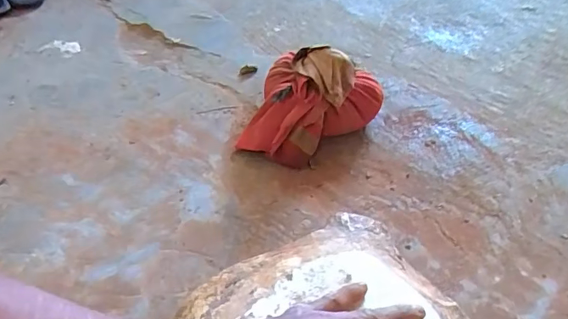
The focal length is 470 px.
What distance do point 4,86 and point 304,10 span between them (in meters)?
0.570

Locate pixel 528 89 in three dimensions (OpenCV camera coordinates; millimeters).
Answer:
(401, -115, 770)

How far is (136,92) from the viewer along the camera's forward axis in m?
0.788

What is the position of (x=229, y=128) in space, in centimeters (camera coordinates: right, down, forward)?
(-8.4, -4.8, 72.5)

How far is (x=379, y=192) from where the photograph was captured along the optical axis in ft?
2.060

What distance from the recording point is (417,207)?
0.609m

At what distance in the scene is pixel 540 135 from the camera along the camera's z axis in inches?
27.26

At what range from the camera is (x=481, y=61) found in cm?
83.0

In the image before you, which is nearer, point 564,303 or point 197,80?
point 564,303

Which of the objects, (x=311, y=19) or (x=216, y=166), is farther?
(x=311, y=19)

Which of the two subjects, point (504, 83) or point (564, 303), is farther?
point (504, 83)

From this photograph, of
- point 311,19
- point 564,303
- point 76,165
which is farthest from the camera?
point 311,19

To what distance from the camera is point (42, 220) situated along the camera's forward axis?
595mm

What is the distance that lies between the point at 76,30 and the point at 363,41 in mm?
554

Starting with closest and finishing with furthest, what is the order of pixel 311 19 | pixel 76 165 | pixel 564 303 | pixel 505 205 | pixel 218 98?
pixel 564 303 → pixel 505 205 → pixel 76 165 → pixel 218 98 → pixel 311 19

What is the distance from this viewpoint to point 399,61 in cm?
83.8

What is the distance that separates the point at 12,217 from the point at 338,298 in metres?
0.450

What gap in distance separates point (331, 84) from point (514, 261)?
1.002ft

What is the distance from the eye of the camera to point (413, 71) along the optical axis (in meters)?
0.808

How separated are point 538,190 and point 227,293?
44.3cm

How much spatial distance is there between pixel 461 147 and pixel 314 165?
21.5cm

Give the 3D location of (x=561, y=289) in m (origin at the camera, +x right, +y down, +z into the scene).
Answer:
(0.306, 0.143, 0.518)

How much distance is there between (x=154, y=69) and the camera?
2.751 ft
